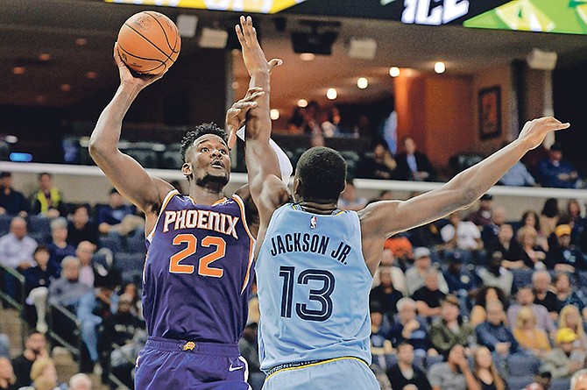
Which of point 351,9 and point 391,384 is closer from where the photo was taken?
point 391,384

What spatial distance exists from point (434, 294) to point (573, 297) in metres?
2.51

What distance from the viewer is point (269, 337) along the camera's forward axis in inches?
190

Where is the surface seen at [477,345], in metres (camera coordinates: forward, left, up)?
(12.95, -2.18, -1.79)

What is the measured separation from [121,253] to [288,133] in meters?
6.71

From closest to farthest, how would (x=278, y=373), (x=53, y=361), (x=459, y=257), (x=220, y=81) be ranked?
(x=278, y=373), (x=53, y=361), (x=459, y=257), (x=220, y=81)

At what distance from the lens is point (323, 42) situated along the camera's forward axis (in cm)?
1773

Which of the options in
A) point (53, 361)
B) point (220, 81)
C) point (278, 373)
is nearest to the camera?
point (278, 373)

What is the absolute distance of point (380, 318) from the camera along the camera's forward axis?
1240cm

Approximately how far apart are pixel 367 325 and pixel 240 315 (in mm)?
976

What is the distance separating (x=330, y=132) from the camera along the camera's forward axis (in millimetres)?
20250

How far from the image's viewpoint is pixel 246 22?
578 cm

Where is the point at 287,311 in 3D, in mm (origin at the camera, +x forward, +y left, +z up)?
(4750, 25, -507)

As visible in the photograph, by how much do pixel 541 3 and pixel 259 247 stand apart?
13204 mm

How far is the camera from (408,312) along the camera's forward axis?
1266 cm

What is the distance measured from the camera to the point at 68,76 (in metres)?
24.9

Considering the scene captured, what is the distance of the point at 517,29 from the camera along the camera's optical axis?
16953 millimetres

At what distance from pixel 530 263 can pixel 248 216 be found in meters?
10.5

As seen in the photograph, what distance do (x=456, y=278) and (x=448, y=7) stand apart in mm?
4581

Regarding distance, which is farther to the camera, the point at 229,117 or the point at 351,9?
the point at 351,9

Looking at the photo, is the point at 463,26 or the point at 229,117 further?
the point at 463,26

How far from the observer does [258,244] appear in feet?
16.3

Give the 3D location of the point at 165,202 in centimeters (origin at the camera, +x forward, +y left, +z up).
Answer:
(573, 67, -4)
